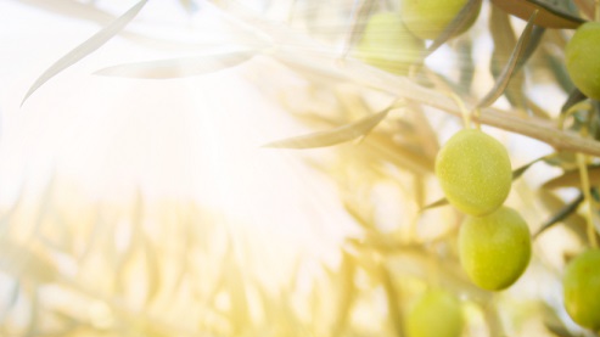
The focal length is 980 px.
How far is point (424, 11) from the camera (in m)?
0.271
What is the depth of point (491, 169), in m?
0.260
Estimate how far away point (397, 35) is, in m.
0.287
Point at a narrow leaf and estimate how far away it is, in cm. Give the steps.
Position in the image: (178, 66)
Opposite edges: (95, 73), (256, 52)
Apparent size = √((256 − 95)² + (73 − 52)²) = 162 px
True size ≈ 4.1 cm
Distance from the camera = focal length × true size ÷ apparent size = 980 × 4.1 ÷ 162 = 24.8 cm
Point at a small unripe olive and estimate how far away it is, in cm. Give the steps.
Position in the image: (474, 172)
Opposite edges: (460, 130), (488, 212)
Apparent size = √((488 − 460)² + (212 − 130)²) = 87 px
True size ≈ 2.3 cm
Distance from the camera = focal length × true size ÷ apparent size = 980 × 2.3 ÷ 87 = 25.9 cm
